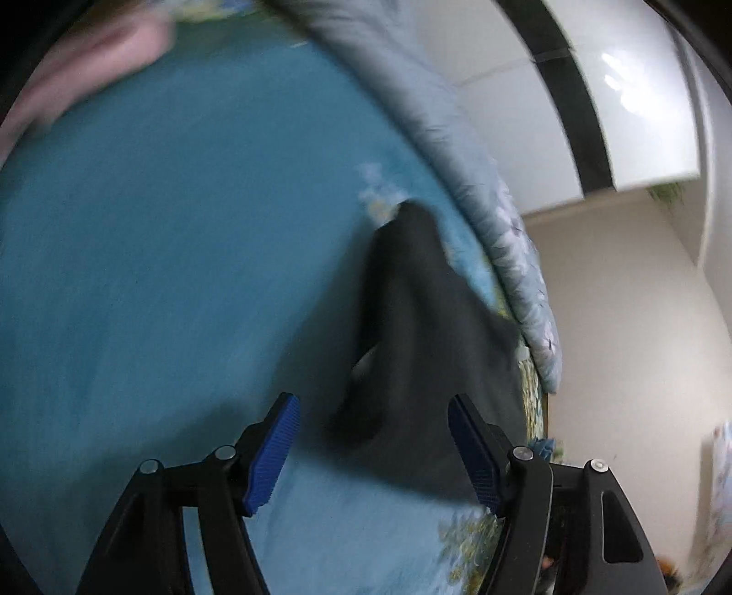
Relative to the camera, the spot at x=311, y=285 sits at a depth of 19.0cm.
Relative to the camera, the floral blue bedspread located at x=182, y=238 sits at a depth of 12.1cm.
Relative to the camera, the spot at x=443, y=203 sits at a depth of 45.4cm.
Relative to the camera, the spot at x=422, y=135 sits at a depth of 39.0cm.
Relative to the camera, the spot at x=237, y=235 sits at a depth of 15.0cm.
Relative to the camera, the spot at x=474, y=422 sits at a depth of 9.4cm.
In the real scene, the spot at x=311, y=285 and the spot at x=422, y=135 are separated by 37.0cm, point to point.
